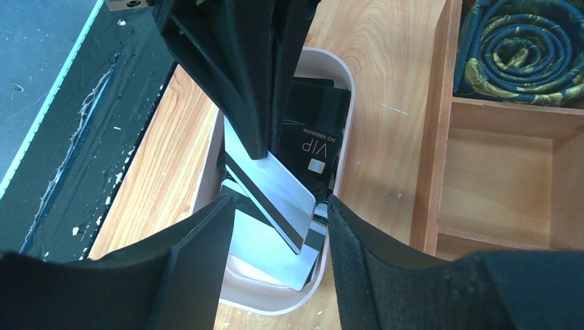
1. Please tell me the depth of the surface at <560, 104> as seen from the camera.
17.4 centimetres from the camera.
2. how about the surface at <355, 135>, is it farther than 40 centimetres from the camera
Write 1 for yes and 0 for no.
0
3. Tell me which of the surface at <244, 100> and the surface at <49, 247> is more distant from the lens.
The surface at <49, 247> is further.
